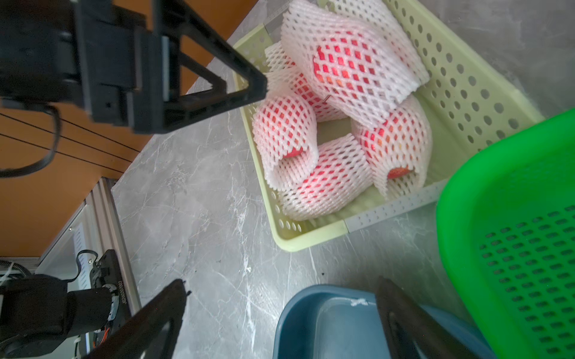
Which side should the gripper move toward to decrease its distance from the yellow basket seen at [311, 239]?
A. right B. left
Answer: A.
Gripper fingertips to the blue tray seen at [311, 326], straight line: more than 30 cm?
A. Yes B. No
Answer: B.
To put the yellow basket seen at [311, 239] at the blue tray seen at [311, 326], which way in the frame must it move? Choose up or down.
A. up B. down
Answer: B.
